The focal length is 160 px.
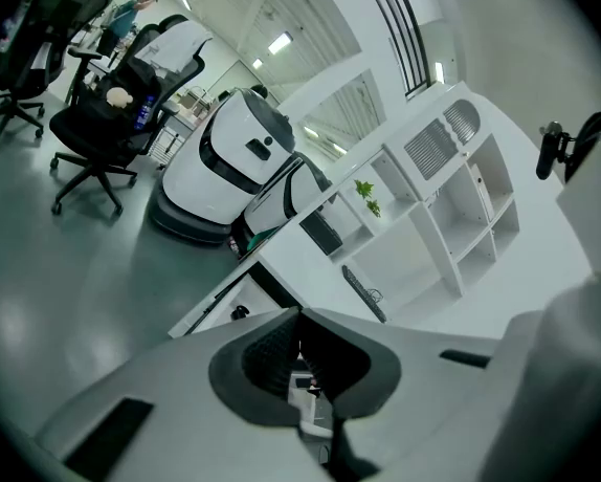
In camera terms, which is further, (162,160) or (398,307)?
(162,160)

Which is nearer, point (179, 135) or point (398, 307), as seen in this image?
point (398, 307)

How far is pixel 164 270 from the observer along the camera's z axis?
739 mm

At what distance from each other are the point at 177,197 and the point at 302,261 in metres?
0.872

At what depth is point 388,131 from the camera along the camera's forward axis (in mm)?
1633

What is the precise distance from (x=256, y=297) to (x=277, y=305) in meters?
0.069

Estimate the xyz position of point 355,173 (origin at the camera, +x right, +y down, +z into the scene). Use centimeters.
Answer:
(21.7, -26.3, 57.0)

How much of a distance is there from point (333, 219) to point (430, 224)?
101.3 cm

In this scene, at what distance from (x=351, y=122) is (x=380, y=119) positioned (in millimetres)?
1243

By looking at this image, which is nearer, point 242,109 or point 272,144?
point 242,109

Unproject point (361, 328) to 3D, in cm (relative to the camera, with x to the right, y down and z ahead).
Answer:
(3.3, 4.7, 7.7)

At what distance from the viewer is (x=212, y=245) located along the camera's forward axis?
1.159 meters

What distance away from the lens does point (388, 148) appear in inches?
20.12

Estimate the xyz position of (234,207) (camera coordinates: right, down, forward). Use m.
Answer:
(-0.467, -0.230, 1.042)

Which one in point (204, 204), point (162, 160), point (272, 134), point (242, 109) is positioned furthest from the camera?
point (162, 160)

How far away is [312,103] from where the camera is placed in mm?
1279

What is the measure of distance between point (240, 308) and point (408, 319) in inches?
40.85

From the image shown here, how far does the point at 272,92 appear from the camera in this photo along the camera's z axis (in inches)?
166.62

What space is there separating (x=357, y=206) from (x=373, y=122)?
106.39 inches

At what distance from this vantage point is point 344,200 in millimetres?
624

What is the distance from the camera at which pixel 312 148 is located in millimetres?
5001

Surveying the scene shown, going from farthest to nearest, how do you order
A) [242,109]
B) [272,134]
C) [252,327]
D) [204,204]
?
[204,204] > [272,134] > [242,109] > [252,327]

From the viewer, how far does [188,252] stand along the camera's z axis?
3.112ft
